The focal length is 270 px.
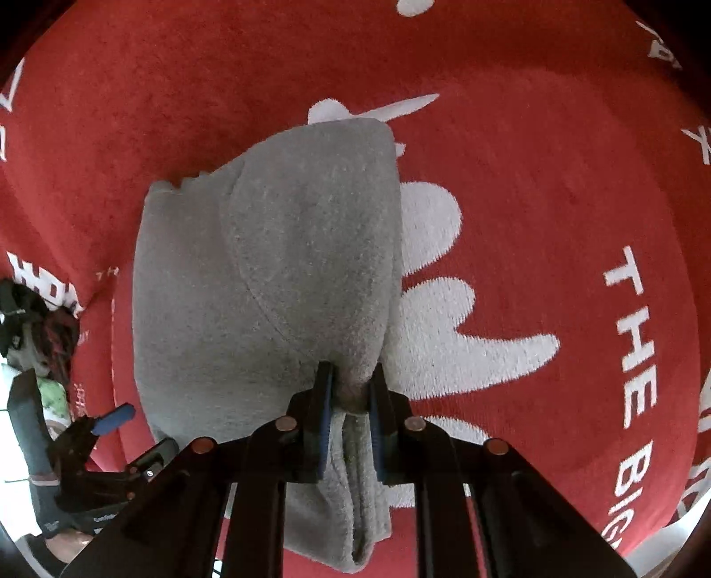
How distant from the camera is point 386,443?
73mm

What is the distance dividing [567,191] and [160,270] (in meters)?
0.30

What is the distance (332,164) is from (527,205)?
0.12 m

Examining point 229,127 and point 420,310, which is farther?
point 229,127

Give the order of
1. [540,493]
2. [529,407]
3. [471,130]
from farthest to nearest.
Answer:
1. [471,130]
2. [529,407]
3. [540,493]

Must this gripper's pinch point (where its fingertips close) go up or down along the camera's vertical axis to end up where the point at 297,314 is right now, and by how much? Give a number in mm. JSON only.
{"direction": "up", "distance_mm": 31}

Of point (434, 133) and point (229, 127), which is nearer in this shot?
point (434, 133)

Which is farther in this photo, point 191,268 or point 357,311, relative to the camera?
point 191,268

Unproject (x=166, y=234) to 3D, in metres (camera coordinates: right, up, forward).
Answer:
(-0.156, 0.059, 0.192)

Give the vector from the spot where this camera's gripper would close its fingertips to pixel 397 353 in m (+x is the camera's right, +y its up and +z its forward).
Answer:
(0.024, 0.010, 0.016)

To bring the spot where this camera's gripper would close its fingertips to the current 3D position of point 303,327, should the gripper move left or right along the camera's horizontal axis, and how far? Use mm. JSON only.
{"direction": "left", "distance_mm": 23}

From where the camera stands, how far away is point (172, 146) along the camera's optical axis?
0.18 m

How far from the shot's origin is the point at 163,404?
0.527 feet

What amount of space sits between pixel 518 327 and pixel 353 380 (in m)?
0.09

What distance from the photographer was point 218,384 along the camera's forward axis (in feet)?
0.48

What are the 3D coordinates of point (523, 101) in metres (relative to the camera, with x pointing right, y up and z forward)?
(0.134, 0.156, 0.135)

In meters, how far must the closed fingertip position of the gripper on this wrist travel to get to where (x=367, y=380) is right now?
0.02

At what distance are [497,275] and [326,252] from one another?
0.296ft

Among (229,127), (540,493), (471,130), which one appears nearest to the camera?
(540,493)

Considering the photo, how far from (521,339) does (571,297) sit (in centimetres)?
3.9

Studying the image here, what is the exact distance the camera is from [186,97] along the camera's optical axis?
0.458 feet

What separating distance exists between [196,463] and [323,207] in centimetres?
12.4

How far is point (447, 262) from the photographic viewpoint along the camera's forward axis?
143 millimetres

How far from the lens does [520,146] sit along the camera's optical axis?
13.4cm

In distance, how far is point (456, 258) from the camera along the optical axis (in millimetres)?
141

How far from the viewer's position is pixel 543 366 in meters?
0.11

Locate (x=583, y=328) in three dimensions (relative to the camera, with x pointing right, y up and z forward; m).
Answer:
(0.126, -0.013, 0.107)
